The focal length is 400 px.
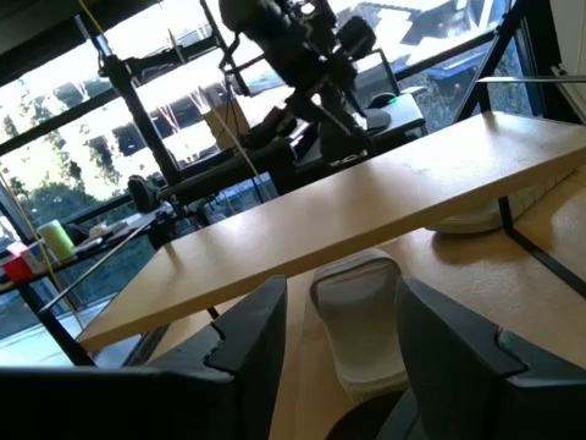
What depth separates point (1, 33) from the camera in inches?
110.40

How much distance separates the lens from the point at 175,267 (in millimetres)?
376

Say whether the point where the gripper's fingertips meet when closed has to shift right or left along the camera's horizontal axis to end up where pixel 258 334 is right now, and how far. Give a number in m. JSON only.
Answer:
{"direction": "left", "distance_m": 0.020}

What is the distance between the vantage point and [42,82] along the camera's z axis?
2946mm

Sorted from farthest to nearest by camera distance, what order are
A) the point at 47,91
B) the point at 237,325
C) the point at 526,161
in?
the point at 47,91, the point at 526,161, the point at 237,325

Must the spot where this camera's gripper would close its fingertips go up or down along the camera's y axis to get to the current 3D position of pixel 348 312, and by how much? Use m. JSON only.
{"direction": "down", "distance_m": 0.070}

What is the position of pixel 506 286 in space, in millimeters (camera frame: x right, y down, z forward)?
(204, 64, 368)

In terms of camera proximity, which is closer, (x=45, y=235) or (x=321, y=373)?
(x=321, y=373)

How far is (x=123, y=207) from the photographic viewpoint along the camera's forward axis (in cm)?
313.0

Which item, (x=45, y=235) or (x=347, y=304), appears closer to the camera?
(x=347, y=304)

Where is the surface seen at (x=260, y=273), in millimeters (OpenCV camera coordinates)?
(-22, 37, 274)

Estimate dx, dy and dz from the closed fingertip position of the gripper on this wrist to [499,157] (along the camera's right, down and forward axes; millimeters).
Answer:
(132, -65, 165)

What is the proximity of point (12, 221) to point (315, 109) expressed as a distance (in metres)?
3.536

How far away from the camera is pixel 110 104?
294.8 cm

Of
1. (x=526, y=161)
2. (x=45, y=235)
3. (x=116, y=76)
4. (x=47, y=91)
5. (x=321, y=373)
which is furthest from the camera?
(x=47, y=91)

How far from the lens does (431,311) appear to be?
0.080 metres

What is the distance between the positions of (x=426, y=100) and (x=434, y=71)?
209 mm

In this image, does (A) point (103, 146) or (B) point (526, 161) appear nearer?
(B) point (526, 161)

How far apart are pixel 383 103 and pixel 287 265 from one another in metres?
1.271

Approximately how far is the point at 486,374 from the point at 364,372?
0.263 meters

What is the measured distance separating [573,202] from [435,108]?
2.716m

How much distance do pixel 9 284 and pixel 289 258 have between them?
267.1cm

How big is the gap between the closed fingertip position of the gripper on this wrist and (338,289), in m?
0.324

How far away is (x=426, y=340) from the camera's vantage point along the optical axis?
0.269 ft

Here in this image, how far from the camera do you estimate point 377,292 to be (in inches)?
15.42

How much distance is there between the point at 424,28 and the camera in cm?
276.4

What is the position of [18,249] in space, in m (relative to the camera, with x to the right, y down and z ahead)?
(-1.620, 0.178, 2.380)
